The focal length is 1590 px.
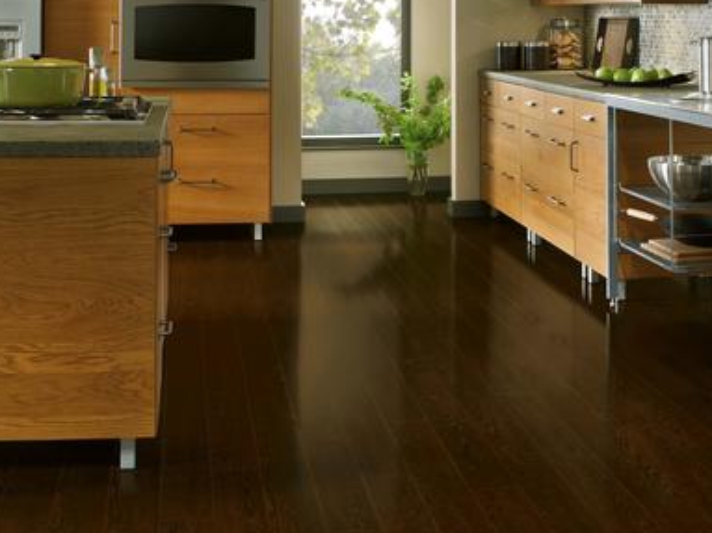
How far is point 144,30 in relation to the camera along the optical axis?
844cm

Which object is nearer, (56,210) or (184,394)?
(56,210)

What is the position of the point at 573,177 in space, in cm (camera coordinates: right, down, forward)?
(97, -40, 707)

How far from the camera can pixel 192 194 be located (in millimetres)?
8568

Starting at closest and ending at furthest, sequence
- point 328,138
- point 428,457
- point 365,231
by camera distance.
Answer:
point 428,457, point 365,231, point 328,138

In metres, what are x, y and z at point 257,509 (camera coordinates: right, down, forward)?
(-0.24, 0.58, 3.82)

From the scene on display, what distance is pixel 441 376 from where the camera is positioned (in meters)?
5.24

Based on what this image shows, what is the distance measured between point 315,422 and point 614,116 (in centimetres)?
234

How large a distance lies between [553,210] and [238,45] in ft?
6.82

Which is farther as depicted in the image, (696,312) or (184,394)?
(696,312)

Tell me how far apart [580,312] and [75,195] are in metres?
2.84

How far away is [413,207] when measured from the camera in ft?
32.4

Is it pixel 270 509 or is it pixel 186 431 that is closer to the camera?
pixel 270 509

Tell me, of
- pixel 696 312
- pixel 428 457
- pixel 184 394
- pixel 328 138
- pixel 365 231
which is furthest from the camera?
pixel 328 138

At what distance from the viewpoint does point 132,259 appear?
13.3 feet

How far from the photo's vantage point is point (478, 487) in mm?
3976

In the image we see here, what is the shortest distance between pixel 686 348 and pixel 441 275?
5.98 feet

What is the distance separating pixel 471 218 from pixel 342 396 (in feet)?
14.5

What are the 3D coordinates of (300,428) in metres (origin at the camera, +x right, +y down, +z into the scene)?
(-0.16, 0.47, 4.60)

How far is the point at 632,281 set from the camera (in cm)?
712

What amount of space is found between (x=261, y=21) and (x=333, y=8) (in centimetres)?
208

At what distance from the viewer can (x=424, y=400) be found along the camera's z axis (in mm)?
4913

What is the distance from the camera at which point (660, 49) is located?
25.8 feet
